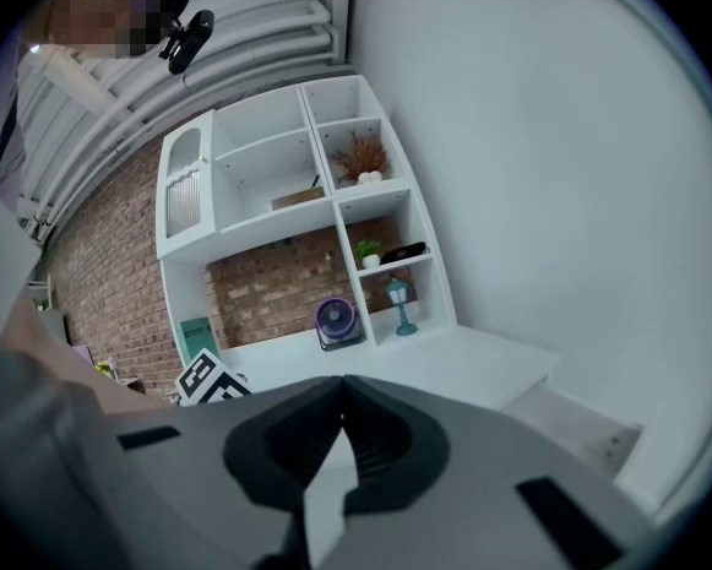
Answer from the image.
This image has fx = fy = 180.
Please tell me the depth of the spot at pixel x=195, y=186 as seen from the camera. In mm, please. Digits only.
500
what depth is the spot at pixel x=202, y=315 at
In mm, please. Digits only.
674
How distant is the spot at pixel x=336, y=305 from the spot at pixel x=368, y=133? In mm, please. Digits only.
726
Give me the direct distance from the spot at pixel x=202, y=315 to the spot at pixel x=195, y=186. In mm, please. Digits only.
547
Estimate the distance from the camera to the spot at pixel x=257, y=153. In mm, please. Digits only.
579
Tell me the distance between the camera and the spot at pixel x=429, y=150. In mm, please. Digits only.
622
